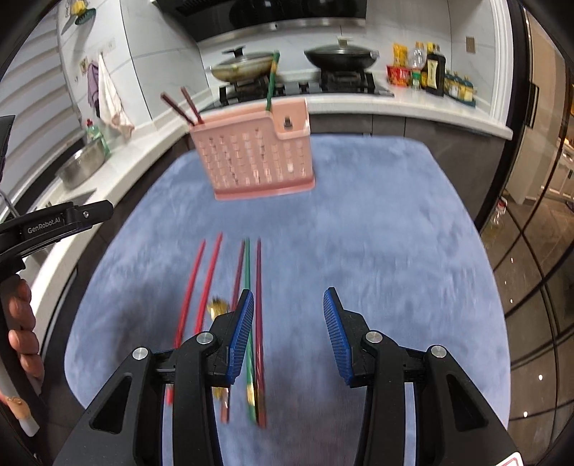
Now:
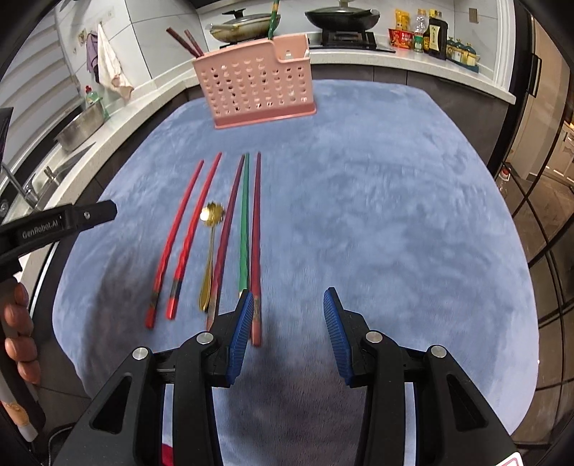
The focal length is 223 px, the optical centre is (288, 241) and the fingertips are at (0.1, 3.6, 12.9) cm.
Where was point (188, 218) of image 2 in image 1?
[195, 308]
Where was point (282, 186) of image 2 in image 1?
[281, 282]
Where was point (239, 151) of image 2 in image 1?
[240, 234]
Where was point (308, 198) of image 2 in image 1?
[305, 298]
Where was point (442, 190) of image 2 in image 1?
[432, 281]
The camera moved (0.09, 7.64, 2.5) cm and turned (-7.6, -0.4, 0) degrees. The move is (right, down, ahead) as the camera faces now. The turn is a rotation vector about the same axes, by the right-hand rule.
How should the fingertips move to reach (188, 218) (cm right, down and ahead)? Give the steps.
In image 1: (195, 308)
Lens distortion: too large to triangulate
Estimated depth: about 24.0 cm
Right of the camera: about -11.6 cm
Down from the camera: about -2.6 cm
From the fingertips = (right, down, depth) - fingertips = (-11.6, -2.6, 24.0) - (0.1, 3.6, 12.9) = (-11.7, -6.2, 11.1) cm
Would closing now pinch that exact spot? no
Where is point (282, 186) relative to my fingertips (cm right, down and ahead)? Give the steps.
In image 1: (281, 282)
Lens distortion: small
With the camera's turn undone = (281, 282) rotated by (7.6, 0.4, 0) degrees = (283, 252)
Shift in y = 252 - 186 = 66 px
Pixels from centre = 252 - 241 = 11 px
Depth = (focal length * move down - pixels from centre * move ahead) / shift = (223 * 7.64 - 11 * 2.5) / 66 = (1703.72 - 27.5) / 66 = 1676.22 / 66 = 25.4 cm
Right of the camera: about -0.7 cm
Down from the camera: about -6.4 cm
From the fingertips = (right, down, depth) - fingertips = (-0.7, -6.4, 25.4) - (0.1, 3.6, 12.9) = (-0.8, -10.0, 12.5) cm
Would closing now pinch that exact spot? no
